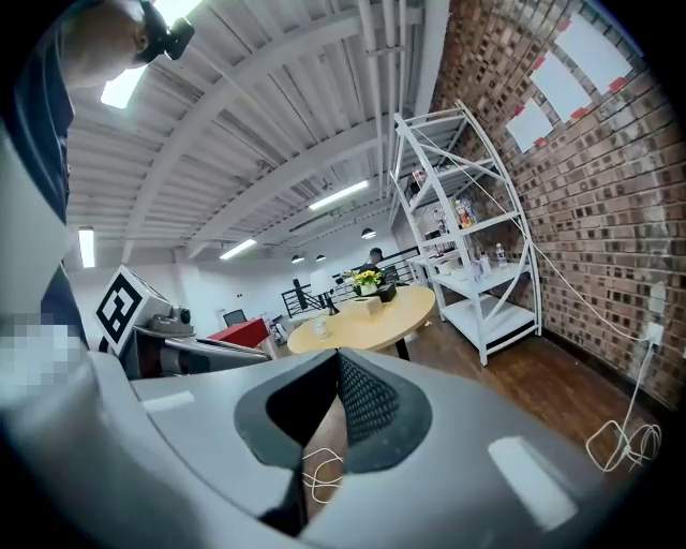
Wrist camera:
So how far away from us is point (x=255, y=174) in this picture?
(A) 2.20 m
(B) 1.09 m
(A) 2.20 m
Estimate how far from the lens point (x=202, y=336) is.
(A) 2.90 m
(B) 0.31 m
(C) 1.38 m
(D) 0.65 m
(A) 2.90 m
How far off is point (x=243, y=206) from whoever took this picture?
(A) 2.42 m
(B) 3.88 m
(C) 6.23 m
(A) 2.42 m
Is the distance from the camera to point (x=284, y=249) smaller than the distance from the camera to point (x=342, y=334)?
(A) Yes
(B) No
(B) No
